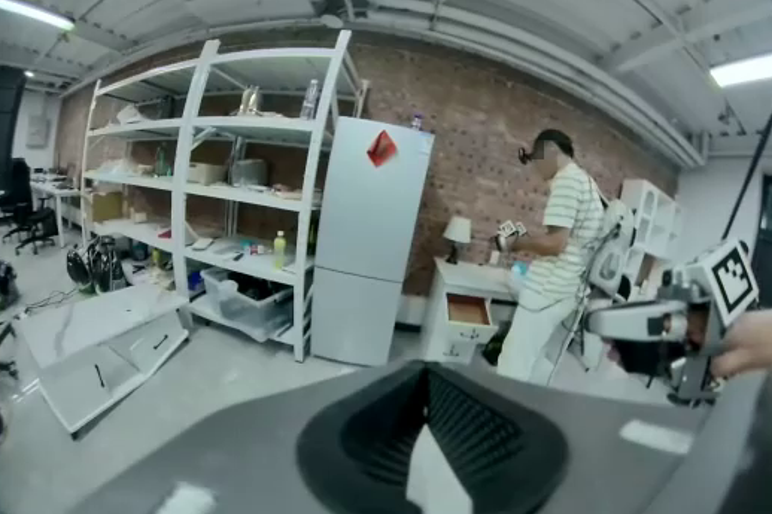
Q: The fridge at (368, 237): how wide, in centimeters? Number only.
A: 54.1
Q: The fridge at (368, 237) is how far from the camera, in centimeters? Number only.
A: 122.7
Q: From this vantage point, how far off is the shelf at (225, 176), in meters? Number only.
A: 1.519
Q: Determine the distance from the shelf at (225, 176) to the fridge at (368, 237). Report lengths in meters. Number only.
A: 1.533
